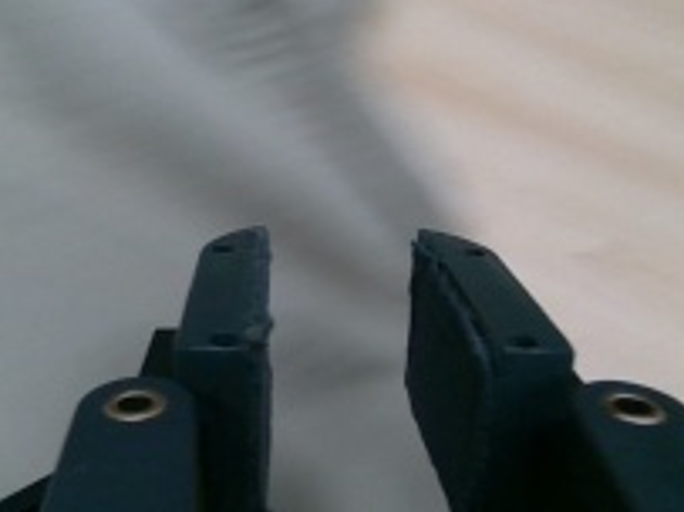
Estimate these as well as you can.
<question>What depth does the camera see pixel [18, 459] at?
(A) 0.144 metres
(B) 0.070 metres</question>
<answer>A</answer>
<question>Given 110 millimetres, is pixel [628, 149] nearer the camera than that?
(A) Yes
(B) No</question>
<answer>B</answer>
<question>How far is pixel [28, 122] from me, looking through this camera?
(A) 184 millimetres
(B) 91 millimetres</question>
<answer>A</answer>
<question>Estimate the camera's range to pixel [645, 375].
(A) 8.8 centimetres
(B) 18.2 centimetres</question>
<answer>B</answer>
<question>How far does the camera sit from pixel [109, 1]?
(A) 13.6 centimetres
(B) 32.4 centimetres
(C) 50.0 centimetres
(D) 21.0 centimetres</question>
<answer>D</answer>
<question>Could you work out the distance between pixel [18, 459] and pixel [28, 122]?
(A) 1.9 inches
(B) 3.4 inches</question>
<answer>B</answer>
